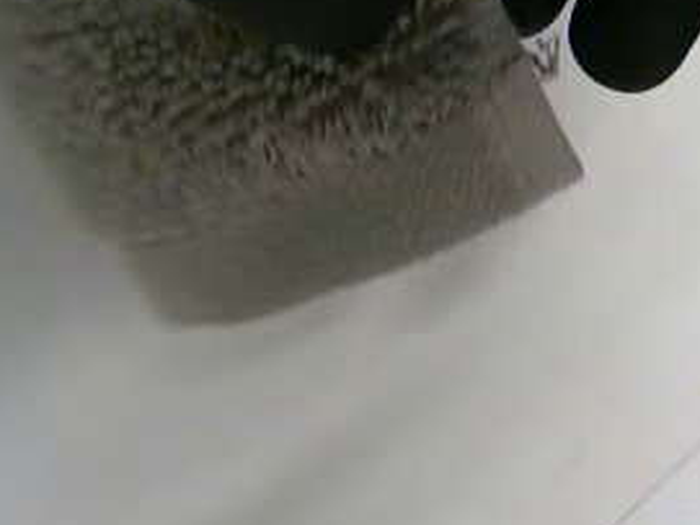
Input: How far off is the surface at x=471, y=438 from whoever took this picture in m? Digits only.
Output: 0.240
Input: i need the depth for the surface at x=295, y=396
Use m. Digits only.
Output: 0.223
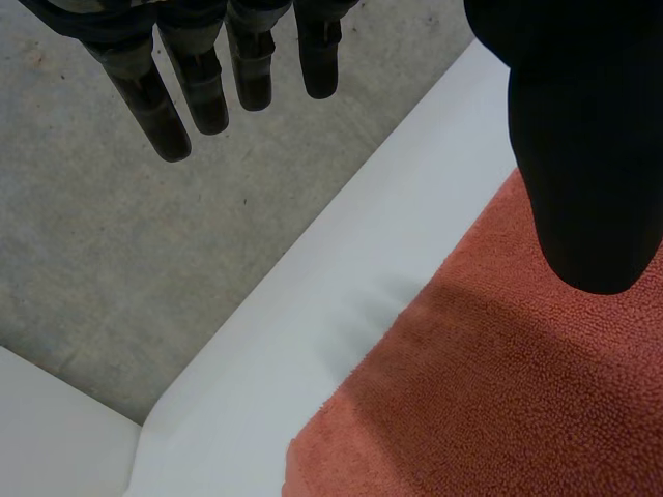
Input: How far off is the surface at x=65, y=344 from whoever took this picture in m? Digits only.
Output: 0.565
Input: i need the depth for the surface at x=73, y=312
Use m. Digits only.
Output: 0.562
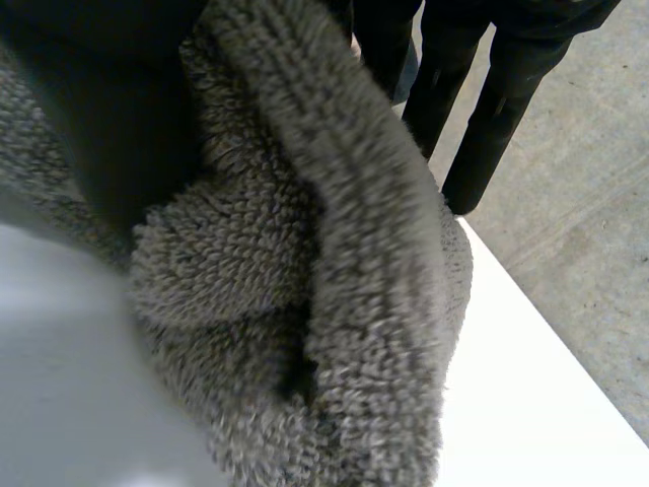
Input: How far off is the surface at x=523, y=293 from whoever took this picture in m? Digits only.
Output: 0.624
Input: i need the depth for the surface at x=618, y=144
Use m. Digits only.
Output: 0.576
